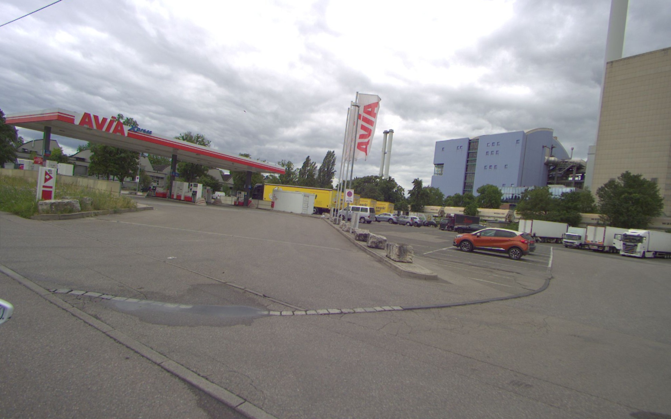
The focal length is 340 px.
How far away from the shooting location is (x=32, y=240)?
25.4ft

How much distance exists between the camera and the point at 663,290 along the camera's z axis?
1358 centimetres

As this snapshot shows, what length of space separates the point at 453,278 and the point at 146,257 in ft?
25.4

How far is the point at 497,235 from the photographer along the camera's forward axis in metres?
19.6

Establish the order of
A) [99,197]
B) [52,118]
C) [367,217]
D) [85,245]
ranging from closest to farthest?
[85,245], [99,197], [52,118], [367,217]

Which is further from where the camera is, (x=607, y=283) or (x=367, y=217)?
(x=367, y=217)

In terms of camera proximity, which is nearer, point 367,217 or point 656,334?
point 656,334

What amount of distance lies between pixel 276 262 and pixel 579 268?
1720 centimetres

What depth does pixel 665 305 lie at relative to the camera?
32.5ft

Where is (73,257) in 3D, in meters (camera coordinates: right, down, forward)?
(-5.12, 0.72, 6.70)

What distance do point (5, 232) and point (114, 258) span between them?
3.85 meters

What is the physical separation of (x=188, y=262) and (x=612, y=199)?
3366 inches

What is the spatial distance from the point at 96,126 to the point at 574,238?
67.2 m

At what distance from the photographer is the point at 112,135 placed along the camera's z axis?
1109 inches

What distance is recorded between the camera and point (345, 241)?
17.1m

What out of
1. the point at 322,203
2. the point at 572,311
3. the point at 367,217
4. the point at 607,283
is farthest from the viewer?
the point at 322,203

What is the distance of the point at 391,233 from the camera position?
2785 centimetres

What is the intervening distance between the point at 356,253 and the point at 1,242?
32.2 feet

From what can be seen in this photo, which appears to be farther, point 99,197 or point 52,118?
point 52,118

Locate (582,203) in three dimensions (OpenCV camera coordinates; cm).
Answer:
(5524, -335, 7780)

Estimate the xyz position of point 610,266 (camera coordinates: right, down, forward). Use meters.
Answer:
(16.25, 2.76, 20.52)

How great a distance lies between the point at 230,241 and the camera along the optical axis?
37.7 ft

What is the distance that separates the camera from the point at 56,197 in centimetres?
1398
